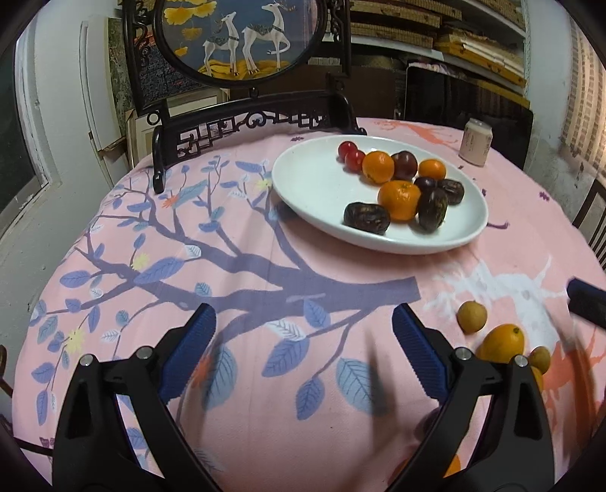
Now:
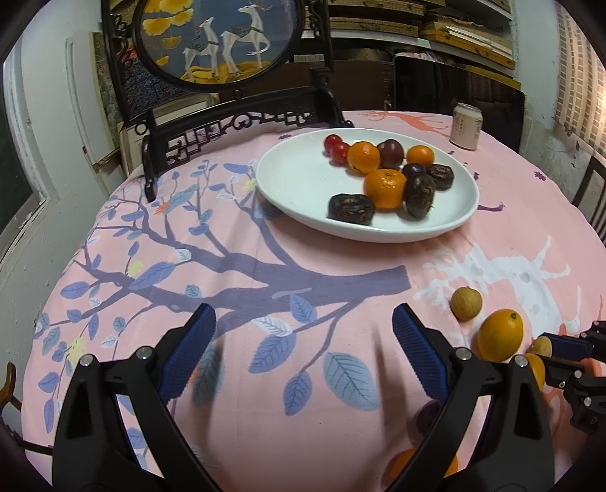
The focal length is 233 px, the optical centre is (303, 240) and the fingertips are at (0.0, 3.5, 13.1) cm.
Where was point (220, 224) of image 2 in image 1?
[232, 222]
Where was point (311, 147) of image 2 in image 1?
[325, 152]
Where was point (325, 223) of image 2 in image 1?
[340, 229]
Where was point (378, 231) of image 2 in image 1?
[391, 242]
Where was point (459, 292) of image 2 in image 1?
[466, 305]
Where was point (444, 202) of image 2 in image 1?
[455, 217]
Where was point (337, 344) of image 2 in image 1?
[349, 350]
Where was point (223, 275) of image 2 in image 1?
[236, 276]
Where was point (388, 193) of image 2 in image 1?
[403, 204]
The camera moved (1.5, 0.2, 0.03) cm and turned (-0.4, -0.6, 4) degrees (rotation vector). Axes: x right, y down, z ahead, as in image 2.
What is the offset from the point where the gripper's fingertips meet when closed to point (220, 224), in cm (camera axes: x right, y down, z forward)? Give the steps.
Same point in image 1: (232, 222)
Lens distortion: too large to triangulate
Depth by eye ≈ 23.2 cm
Right of the camera ≈ -8.6 cm
Down from the camera ≈ -1.7 cm
From the fingertips = (right, down, depth) − fingertips = (-8.6, -1.7, 23.2) − (0.0, 3.5, 13.1) = (-8.6, -5.2, 10.1) cm
Between the fingers? no
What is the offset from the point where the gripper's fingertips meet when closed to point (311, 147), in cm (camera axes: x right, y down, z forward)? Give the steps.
Same point in image 1: (325, 152)
Lens distortion: too large to triangulate
Depth by eye ≈ 31.8 cm
Right of the camera ≈ 1.1 cm
Down from the camera ≈ -13.4 cm
From the fingertips = (right, down, depth) − fingertips = (1.1, -13.4, 31.8) − (0.0, 3.5, 13.1) = (1.1, -16.9, 18.7) cm
Between the fingers? no
